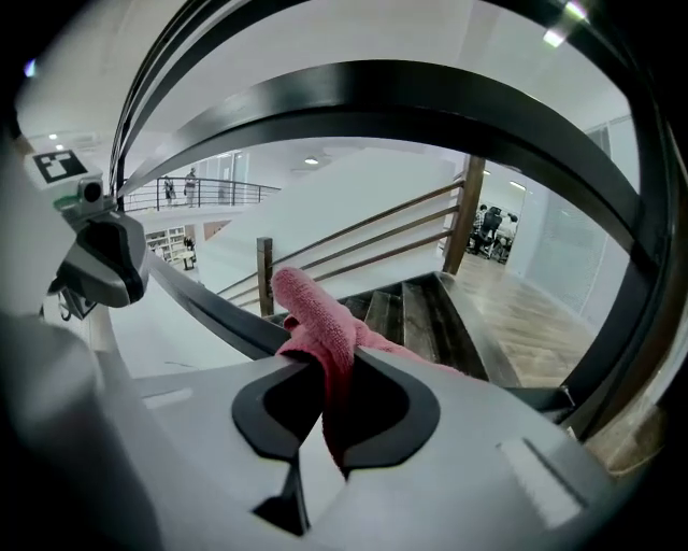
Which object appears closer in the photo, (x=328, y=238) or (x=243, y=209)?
(x=328, y=238)

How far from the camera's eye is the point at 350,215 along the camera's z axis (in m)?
1.391

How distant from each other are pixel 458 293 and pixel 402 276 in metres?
0.544

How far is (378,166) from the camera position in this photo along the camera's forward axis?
3.962 ft

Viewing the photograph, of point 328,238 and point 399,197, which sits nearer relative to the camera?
point 399,197

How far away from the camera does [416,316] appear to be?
849 mm

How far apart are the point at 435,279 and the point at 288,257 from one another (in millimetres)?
1416

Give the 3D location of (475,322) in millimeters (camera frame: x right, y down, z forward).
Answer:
(578, 234, 575)

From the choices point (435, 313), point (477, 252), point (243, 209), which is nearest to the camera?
point (435, 313)

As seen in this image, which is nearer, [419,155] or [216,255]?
[419,155]

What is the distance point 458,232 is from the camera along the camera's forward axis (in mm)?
1065

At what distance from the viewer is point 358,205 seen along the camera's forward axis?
1346 millimetres

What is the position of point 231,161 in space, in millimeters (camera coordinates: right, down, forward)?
(-4213, -4031, 4721)

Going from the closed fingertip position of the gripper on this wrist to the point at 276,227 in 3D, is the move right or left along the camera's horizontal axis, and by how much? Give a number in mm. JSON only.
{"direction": "left", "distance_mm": 734}

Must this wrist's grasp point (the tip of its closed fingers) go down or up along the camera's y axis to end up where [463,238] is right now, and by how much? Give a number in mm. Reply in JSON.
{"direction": "up", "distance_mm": 286}

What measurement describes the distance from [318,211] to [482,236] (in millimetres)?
3265

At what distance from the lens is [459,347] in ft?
1.789

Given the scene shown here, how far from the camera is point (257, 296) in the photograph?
208.6cm

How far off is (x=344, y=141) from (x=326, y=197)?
515.5cm

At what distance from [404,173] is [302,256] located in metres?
1.230

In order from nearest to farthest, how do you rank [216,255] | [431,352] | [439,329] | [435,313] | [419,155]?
[431,352] < [439,329] < [435,313] < [419,155] < [216,255]

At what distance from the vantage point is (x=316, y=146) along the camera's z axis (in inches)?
213.14

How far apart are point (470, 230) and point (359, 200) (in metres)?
0.928

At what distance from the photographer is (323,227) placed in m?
1.510

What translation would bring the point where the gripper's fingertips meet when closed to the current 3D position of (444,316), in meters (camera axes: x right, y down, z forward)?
(0.570, 0.215, 0.693)

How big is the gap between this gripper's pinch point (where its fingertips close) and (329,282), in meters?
1.515

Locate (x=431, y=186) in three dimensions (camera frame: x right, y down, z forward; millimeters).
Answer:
(698, -652, 1113)
